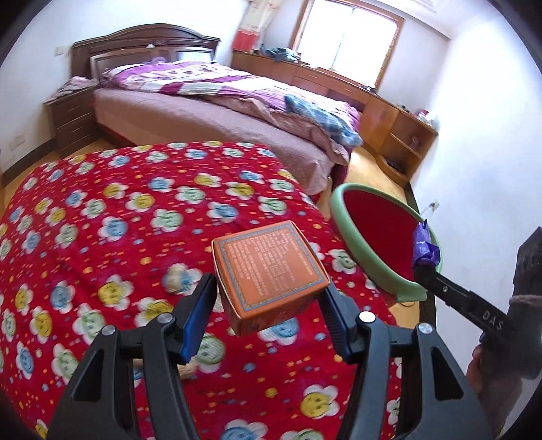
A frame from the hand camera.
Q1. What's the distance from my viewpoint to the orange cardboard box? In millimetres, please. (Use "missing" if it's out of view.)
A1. 96 mm

